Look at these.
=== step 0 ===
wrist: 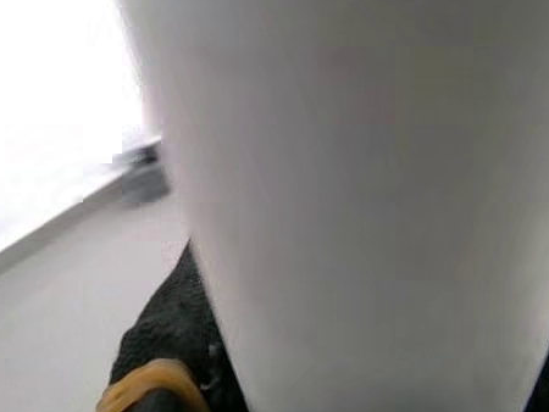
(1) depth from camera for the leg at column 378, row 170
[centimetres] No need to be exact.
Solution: 4cm
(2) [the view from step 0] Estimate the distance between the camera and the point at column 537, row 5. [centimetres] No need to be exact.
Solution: 3cm
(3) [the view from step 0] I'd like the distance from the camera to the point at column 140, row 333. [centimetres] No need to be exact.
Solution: 7cm
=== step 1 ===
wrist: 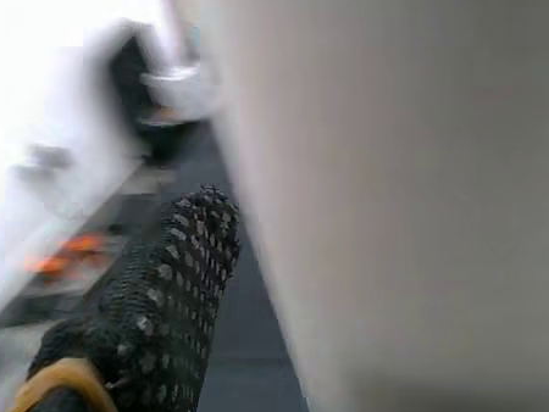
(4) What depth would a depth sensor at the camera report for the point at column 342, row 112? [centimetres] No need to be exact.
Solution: 4cm
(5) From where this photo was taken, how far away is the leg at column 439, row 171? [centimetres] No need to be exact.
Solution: 5cm
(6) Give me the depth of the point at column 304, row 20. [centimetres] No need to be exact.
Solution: 4cm
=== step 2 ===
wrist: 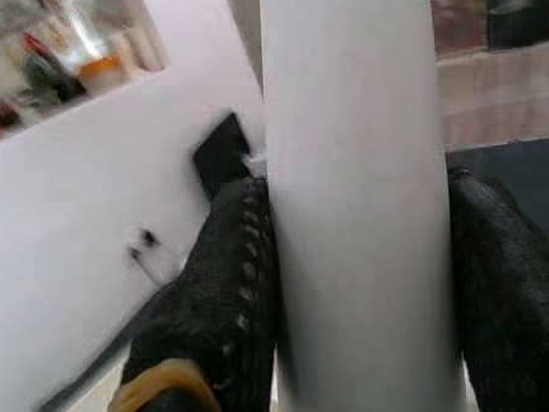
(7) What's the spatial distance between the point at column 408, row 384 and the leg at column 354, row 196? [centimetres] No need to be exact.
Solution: 3cm
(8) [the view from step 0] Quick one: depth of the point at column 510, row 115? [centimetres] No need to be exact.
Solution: 4cm
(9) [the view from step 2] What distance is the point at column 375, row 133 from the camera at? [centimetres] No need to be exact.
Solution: 7cm
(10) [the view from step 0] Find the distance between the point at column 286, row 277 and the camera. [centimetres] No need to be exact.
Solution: 5cm
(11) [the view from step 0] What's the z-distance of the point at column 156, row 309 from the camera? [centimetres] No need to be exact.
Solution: 8cm
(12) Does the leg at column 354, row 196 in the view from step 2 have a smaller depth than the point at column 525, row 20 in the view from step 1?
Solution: no
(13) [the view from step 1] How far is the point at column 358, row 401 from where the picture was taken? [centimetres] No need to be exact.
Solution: 6cm
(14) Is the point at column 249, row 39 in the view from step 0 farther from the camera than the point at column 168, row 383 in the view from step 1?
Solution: no
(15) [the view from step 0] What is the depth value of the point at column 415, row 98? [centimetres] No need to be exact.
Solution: 4cm
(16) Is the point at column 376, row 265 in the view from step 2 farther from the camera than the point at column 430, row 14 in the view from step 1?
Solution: yes
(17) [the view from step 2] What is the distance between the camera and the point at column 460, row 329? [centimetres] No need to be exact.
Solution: 8cm
